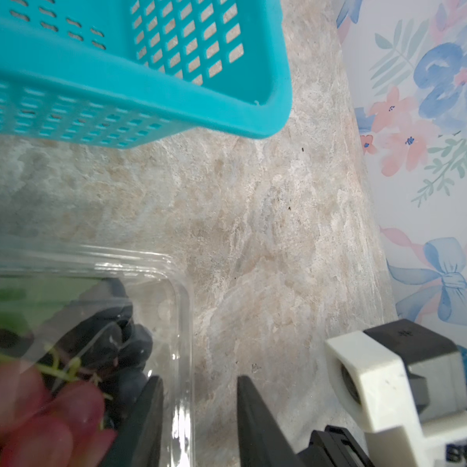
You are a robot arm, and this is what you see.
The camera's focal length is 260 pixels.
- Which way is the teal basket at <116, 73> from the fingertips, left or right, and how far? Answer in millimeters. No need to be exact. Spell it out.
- Twenty-three millimetres left
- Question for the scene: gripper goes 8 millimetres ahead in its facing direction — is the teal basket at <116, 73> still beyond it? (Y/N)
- Y
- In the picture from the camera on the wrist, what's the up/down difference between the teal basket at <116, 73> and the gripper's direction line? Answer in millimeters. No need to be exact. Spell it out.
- Ninety-three millimetres up
